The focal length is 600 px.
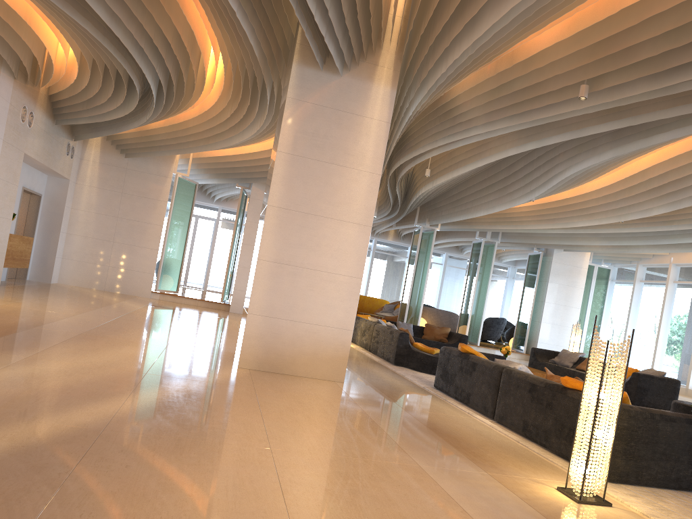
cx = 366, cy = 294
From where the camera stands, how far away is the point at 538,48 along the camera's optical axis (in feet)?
20.8

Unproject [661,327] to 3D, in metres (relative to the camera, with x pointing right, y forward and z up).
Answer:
(8.27, 16.80, -0.93)

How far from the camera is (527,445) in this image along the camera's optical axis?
206 inches

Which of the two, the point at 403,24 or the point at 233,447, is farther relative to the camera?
the point at 403,24

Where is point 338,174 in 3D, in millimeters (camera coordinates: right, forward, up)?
(-332, 6980, 1391)

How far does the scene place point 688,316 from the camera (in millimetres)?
16161

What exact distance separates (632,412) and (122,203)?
1437 centimetres

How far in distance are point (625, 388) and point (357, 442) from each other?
25.9 ft

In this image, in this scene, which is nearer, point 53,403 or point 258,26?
point 53,403

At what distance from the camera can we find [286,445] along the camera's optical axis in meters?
3.92

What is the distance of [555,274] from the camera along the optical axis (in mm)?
18333

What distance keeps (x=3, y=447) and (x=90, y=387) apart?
5.32 feet

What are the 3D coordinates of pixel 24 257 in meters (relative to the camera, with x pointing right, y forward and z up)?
(-7.14, 12.51, 0.77)

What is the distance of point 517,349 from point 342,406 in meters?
14.4

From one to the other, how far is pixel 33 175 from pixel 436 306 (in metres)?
16.1

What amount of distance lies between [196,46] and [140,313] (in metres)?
5.06

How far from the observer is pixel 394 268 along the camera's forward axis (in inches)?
989

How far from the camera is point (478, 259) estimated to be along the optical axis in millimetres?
18252

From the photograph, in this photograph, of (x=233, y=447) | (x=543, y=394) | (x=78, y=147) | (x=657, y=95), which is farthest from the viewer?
(x=78, y=147)

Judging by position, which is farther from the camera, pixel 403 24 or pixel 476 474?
pixel 403 24

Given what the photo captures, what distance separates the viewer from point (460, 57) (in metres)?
6.21

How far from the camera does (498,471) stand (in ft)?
13.9

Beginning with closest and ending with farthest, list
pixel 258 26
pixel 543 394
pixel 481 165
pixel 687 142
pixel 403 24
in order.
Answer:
pixel 543 394 → pixel 258 26 → pixel 403 24 → pixel 687 142 → pixel 481 165
